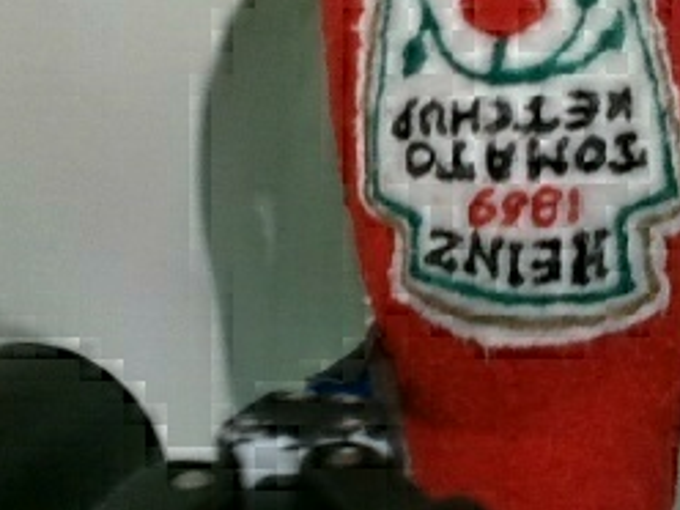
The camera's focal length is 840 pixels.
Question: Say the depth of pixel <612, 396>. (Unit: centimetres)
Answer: 15.5

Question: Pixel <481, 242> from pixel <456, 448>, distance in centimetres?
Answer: 4.0

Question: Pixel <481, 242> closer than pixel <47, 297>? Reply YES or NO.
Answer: YES

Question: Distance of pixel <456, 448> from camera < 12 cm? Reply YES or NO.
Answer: NO

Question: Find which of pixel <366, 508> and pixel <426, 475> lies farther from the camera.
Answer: pixel <426, 475>

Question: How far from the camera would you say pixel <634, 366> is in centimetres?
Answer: 15.4

